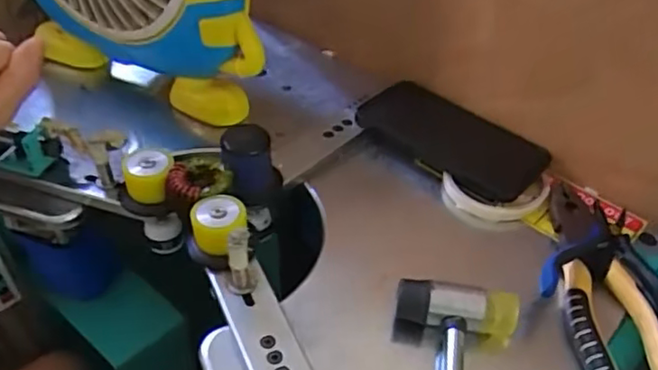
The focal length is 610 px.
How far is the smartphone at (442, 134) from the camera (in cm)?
52.2
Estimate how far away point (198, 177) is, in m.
0.423
